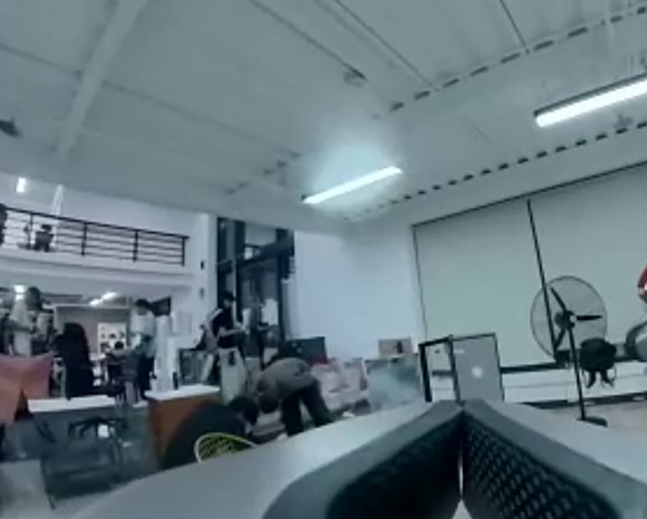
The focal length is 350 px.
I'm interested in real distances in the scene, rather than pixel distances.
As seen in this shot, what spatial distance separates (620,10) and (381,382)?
14.773 ft

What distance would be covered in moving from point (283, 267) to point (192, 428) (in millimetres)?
3436

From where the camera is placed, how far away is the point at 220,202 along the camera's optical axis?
13.419 ft

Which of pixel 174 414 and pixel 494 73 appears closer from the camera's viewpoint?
pixel 494 73

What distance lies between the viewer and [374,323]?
16.364 feet

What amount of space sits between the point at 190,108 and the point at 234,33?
2.881 ft

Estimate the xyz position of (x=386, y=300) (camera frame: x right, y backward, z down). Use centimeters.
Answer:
(84.5, -487.0, 57.5)

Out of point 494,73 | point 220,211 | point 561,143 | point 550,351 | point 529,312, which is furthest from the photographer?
point 220,211

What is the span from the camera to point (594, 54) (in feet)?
5.007

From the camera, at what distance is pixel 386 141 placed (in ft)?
10.201

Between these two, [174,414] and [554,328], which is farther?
[174,414]

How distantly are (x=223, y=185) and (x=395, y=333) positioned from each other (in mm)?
2836

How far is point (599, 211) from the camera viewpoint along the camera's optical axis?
305.2cm

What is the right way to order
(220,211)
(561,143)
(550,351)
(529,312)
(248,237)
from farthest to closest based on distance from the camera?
(248,237), (220,211), (529,312), (561,143), (550,351)

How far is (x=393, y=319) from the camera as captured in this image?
4781 millimetres

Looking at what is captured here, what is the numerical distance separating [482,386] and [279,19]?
2901 millimetres

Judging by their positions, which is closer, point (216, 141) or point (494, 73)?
point (494, 73)

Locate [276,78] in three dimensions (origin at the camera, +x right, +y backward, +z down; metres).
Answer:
(-0.369, -2.295, -1.196)

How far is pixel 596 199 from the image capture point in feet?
10.073

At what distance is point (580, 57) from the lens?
5.229 ft

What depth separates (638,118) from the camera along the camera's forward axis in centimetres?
238.3

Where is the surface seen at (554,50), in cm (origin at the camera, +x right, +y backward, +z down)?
(140.4, -169.9, -138.2)

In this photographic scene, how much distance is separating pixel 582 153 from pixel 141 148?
14.559 feet
